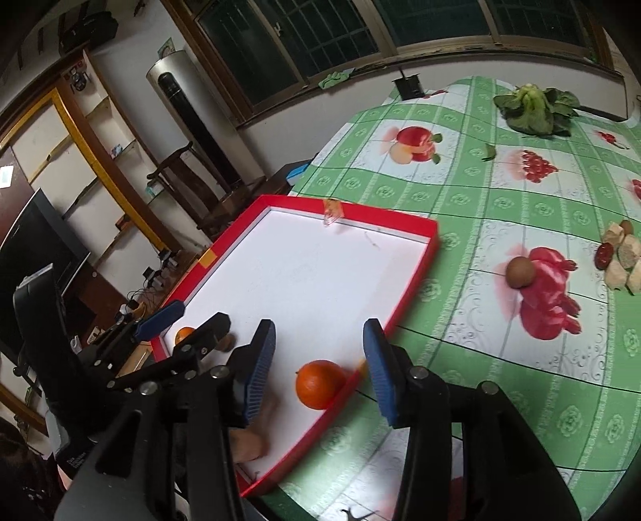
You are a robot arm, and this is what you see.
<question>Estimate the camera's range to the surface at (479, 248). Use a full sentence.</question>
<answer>The camera depth at the surface at (479, 248) is 0.180 meters.</answer>
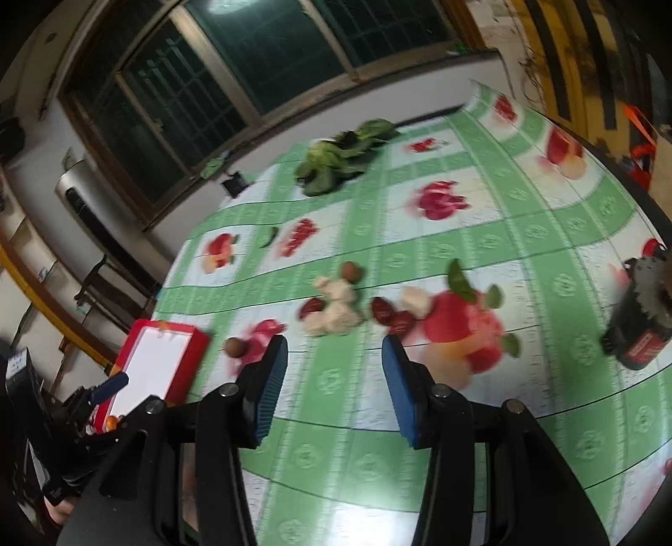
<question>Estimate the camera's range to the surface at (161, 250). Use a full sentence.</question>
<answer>The camera depth at the surface at (161, 250) is 1.859 meters.</answer>
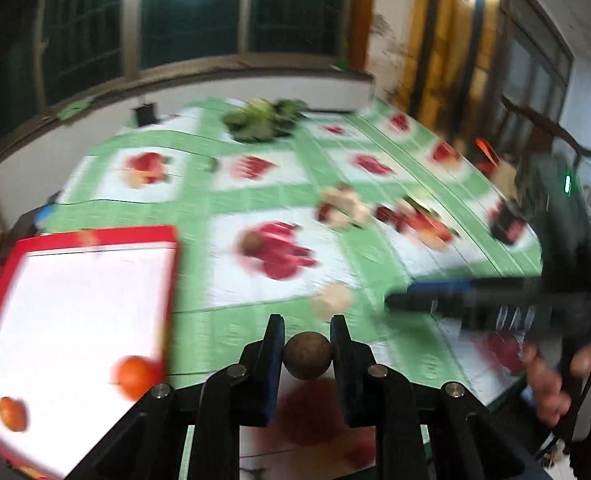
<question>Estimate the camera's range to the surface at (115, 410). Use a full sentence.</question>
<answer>The camera depth at the surface at (115, 410) is 0.119 meters.</answer>
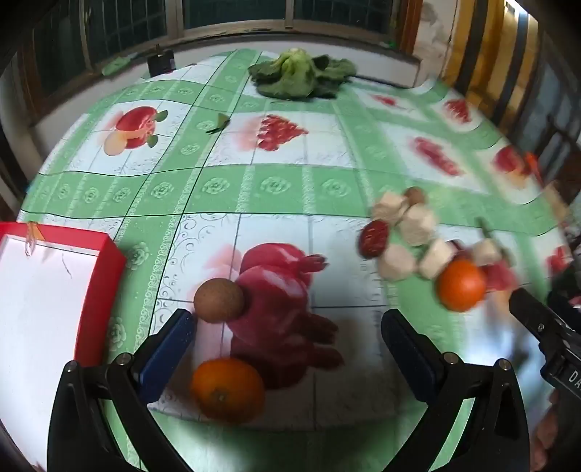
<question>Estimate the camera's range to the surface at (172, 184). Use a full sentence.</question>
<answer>The camera depth at the surface at (172, 184) is 0.168 meters.</answer>
